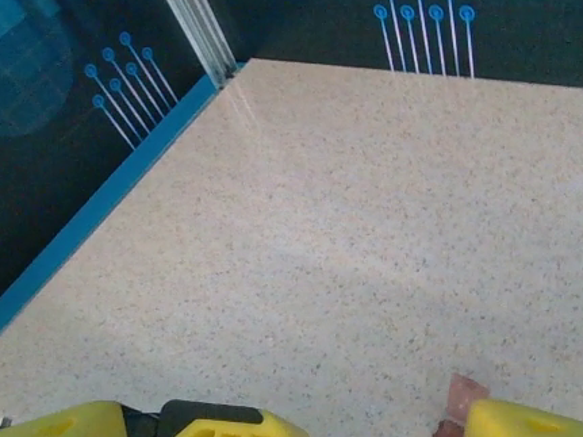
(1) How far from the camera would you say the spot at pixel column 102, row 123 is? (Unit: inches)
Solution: 30.5
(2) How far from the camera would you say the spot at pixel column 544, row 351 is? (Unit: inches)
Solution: 16.3
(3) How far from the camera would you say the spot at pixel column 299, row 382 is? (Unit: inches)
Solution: 18.4
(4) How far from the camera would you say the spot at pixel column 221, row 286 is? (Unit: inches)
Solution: 22.6
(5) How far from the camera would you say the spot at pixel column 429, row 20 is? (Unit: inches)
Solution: 24.8
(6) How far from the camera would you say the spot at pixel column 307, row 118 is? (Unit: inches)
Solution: 28.0
